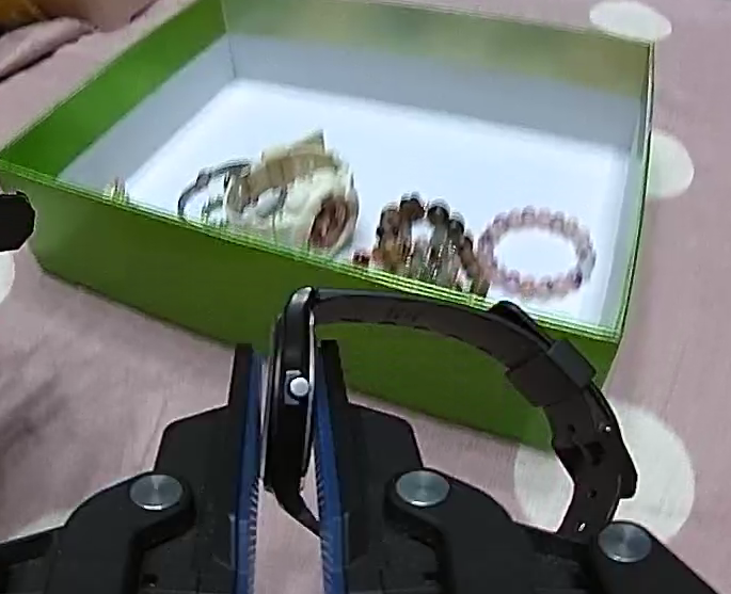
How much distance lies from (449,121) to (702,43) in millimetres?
249

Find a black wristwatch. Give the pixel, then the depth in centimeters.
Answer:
(577, 411), 13.3 centimeters

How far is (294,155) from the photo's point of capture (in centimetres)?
32.5

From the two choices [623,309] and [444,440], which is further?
[444,440]

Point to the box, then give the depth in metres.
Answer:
(193, 272), 0.247 metres

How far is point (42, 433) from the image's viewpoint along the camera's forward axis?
0.825 feet

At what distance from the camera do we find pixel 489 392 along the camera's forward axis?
227mm

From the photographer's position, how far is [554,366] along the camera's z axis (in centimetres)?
13.1

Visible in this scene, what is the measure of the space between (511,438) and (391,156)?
18.6 centimetres

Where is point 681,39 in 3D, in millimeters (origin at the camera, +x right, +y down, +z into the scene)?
(260, -194, 456)

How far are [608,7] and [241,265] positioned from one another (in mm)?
433

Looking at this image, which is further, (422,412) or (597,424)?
(422,412)

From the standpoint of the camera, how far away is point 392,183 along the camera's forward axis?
0.35 metres

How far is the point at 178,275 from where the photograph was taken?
0.26 metres

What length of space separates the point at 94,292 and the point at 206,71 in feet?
0.58

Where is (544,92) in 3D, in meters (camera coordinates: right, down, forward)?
(0.103, -0.112, 0.349)

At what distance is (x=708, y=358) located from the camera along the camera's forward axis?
0.26m

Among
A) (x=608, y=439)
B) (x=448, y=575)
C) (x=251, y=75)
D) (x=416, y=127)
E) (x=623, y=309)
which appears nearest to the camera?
(x=448, y=575)

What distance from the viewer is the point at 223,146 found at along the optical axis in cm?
38.1
